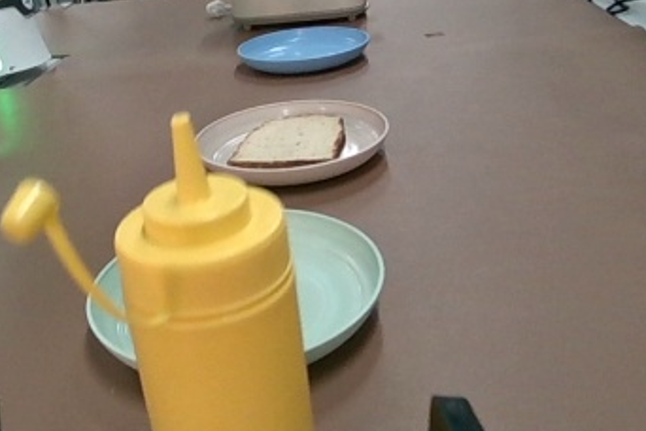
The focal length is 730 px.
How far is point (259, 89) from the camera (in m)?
0.988
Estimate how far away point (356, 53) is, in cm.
104.7
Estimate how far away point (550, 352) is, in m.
0.423
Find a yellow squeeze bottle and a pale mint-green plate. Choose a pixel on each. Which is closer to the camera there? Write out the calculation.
Yellow squeeze bottle: pixel (203, 246), depth ≈ 23.7 cm
Pale mint-green plate: pixel (337, 259), depth ≈ 52.2 cm
Depths: 23.7 < 52.2
Closer to the camera: yellow squeeze bottle
